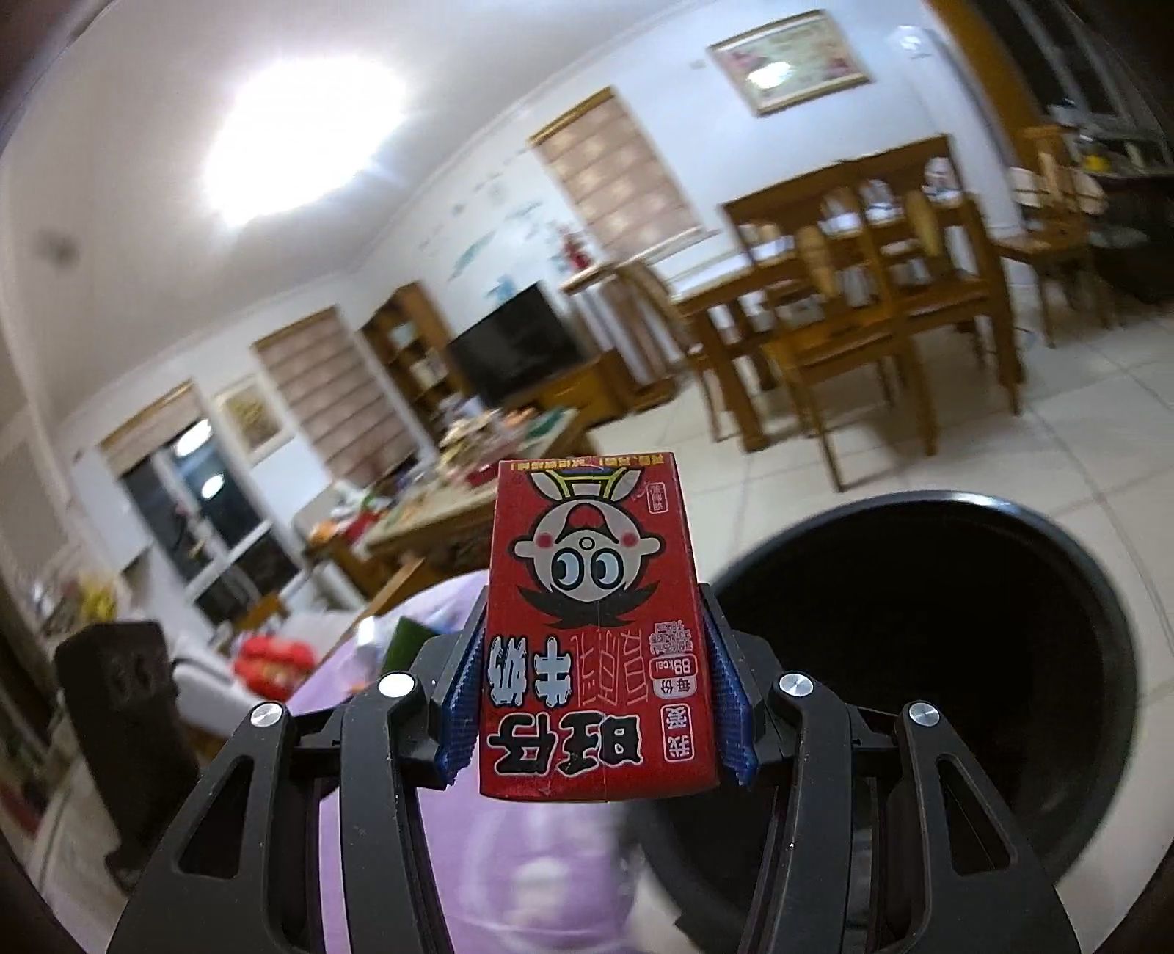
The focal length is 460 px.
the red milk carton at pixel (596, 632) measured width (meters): 0.050
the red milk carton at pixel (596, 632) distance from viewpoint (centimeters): 9.9
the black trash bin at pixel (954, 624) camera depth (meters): 0.249
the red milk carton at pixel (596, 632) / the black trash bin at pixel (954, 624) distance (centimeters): 32.0
